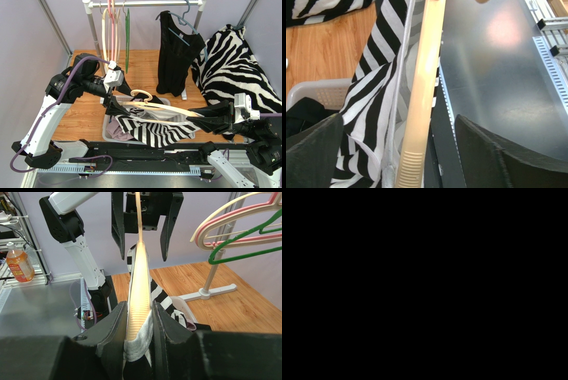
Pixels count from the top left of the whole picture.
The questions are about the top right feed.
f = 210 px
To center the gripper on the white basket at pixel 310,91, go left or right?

left

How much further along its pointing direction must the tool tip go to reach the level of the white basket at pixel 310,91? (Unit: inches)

roughly 9 inches

